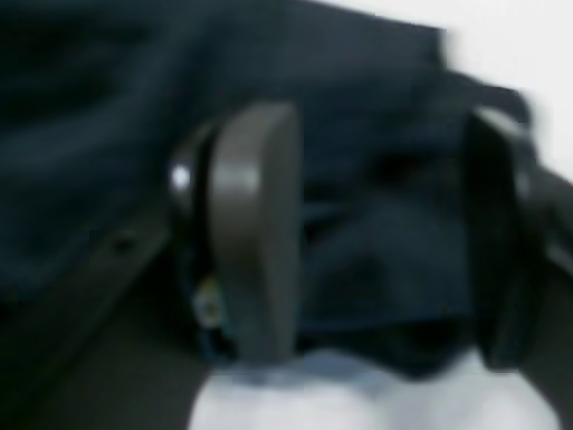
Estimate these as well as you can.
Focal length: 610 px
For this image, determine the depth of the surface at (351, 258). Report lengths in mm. That's 141 millimetres.
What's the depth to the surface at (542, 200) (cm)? The depth is 8.7 centimetres.
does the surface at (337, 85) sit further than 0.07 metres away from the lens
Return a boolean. true
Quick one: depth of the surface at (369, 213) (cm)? The surface at (369, 213) sits about 14.2 centimetres away.
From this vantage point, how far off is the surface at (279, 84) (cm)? Approximately 14.3 centimetres.
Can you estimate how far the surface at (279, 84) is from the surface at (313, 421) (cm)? They're about 9.2 centimetres apart.
